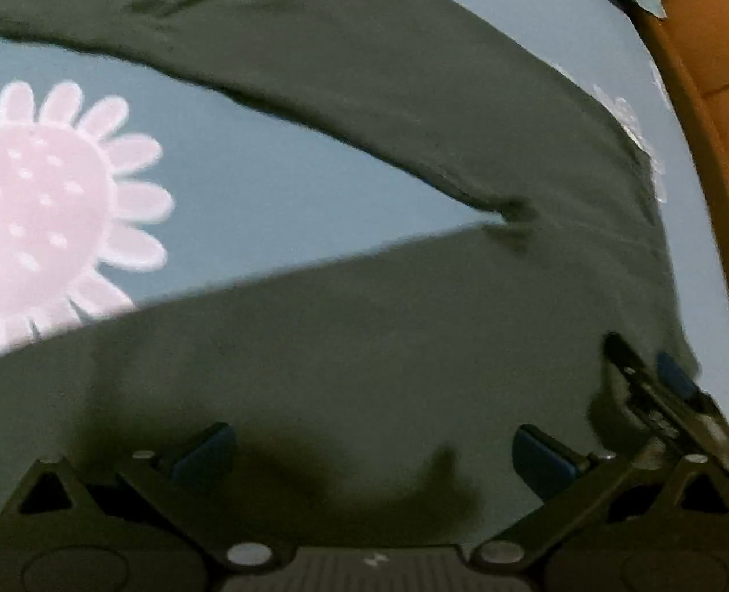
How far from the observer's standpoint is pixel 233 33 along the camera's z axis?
0.607ft

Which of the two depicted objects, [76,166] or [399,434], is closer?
[76,166]

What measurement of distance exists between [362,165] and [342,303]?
74 millimetres

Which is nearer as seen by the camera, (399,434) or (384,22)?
(399,434)

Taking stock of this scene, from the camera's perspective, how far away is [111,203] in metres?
0.15

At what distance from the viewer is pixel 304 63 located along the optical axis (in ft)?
0.66

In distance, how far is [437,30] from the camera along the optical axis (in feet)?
0.86

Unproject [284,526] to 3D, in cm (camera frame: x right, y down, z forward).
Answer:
(-3.1, 8.8, 14.7)

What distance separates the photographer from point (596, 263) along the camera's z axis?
28.8cm

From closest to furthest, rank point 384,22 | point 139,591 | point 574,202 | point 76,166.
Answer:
point 139,591
point 76,166
point 384,22
point 574,202

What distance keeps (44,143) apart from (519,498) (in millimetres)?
297

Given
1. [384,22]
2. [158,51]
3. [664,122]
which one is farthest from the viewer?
[664,122]

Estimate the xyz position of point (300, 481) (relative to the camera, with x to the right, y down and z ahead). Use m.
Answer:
(-0.025, 0.072, 0.155)

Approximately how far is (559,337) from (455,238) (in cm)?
10.1

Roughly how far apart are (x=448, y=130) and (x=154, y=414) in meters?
0.21

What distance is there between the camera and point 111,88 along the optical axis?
0.15 metres

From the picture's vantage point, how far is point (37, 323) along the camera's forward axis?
0.404 ft

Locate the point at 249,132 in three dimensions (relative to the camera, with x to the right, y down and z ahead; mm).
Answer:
(-53, -75, 182)

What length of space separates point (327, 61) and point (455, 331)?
159mm

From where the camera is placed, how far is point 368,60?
22.2 centimetres

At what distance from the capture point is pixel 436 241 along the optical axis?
211mm

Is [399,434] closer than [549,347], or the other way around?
[399,434]

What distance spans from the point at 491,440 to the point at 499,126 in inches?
7.90
